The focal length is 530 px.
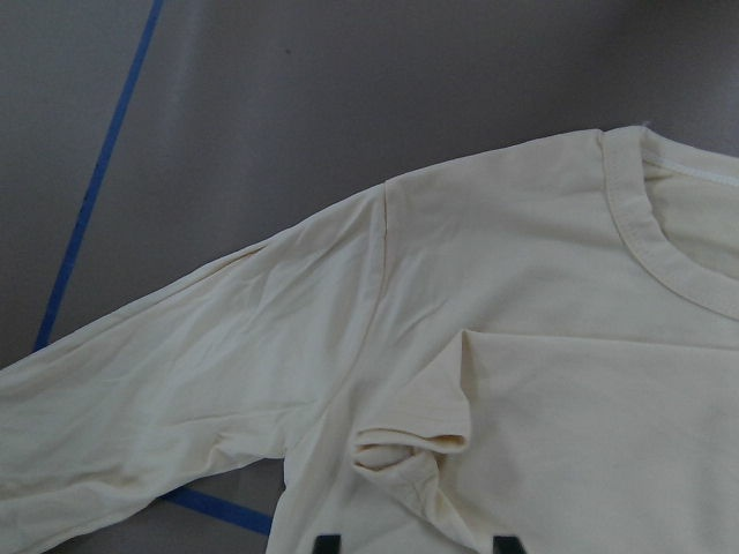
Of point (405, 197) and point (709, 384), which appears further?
point (405, 197)

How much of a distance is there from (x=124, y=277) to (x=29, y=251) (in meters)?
0.085

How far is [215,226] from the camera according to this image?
33.8 cm

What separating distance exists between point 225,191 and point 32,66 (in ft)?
0.719

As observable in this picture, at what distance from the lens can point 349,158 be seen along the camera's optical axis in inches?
12.83

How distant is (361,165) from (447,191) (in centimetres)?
5.6

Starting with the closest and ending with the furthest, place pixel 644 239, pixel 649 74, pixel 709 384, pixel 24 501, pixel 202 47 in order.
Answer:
pixel 709 384 → pixel 644 239 → pixel 649 74 → pixel 24 501 → pixel 202 47

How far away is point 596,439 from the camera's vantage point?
0.825 feet

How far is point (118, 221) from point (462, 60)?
0.246 metres

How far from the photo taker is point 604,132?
0.953 ft

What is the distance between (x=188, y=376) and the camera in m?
0.315

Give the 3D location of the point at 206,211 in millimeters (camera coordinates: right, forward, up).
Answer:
(-106, 343, 41)

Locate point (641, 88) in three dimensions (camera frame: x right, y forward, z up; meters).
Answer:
(0.148, 0.291, 0.102)

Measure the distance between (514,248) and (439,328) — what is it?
5.9cm

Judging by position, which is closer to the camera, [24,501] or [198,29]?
[24,501]

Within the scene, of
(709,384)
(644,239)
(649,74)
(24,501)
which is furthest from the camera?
(24,501)

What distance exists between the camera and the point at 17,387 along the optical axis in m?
0.342

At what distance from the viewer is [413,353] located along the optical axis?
285 millimetres

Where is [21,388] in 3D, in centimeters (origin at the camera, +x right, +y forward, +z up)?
(-22.4, 34.2, -7.3)

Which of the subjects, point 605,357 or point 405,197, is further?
point 405,197

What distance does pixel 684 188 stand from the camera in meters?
0.272

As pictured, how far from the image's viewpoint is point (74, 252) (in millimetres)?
362

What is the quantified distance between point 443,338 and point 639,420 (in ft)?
0.325
